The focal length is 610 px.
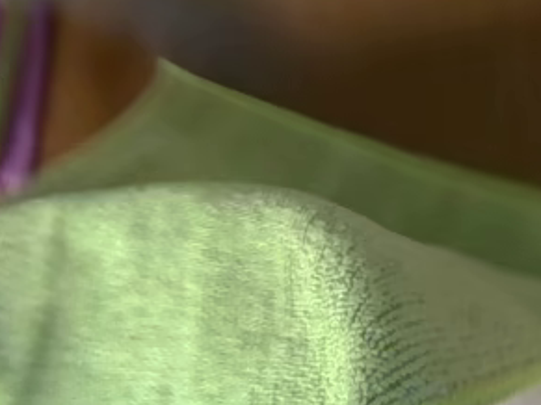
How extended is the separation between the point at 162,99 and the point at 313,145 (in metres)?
0.12

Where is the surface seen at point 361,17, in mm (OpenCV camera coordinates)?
(48, -95, 312)

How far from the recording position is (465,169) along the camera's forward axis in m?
0.27

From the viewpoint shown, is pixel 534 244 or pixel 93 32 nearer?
pixel 534 244

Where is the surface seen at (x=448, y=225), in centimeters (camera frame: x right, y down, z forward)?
(8.3, 1.1, 27.1)

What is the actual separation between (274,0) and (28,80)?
0.23m

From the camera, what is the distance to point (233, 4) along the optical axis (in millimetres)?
371

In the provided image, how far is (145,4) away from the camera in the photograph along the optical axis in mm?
423

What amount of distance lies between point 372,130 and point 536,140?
0.08m

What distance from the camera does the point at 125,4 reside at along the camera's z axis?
1.430 ft

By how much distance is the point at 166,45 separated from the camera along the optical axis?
0.41m

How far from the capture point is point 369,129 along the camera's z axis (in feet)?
1.01

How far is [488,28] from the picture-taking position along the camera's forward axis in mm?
268

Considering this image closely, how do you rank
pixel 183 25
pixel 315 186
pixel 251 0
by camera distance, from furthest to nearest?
pixel 183 25
pixel 251 0
pixel 315 186

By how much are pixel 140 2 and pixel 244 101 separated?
12.0 centimetres

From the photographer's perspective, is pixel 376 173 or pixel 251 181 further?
pixel 251 181

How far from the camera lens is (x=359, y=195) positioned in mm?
299

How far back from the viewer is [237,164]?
346 mm

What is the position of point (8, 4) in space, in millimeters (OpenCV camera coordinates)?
(-184, -141, 471)

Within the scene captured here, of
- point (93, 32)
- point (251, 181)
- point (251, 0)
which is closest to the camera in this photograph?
point (251, 181)

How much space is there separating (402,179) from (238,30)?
0.472ft

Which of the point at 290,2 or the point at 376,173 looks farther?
the point at 290,2

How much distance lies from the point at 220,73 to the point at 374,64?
0.11 metres
